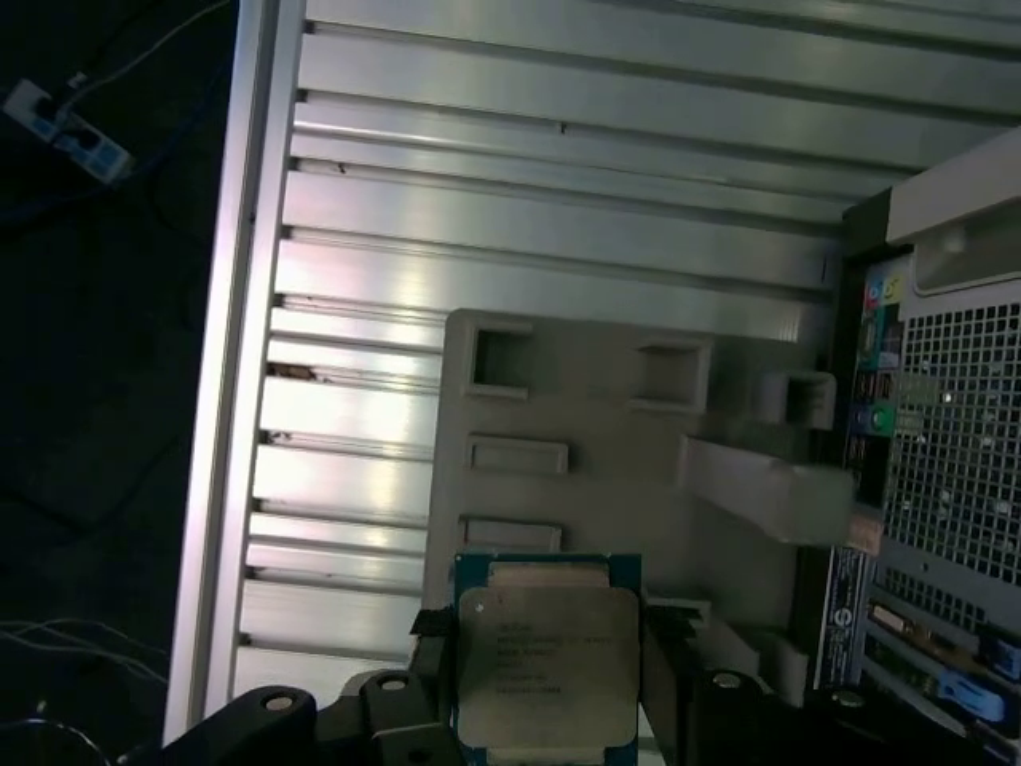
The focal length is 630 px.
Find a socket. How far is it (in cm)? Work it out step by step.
Location: (72, 136)
Edge pixels: (57, 149), (80, 117)
Apparent span = √((80 - 57)² + (149 - 117)²) = 39 px
Physical span ≈ 7.1 cm
Depth = focal length × physical span / apparent span = 630 × 7.1 / 39 = 114.7 cm
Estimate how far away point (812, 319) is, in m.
0.37
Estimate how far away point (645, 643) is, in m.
0.14
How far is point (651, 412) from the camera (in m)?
0.36
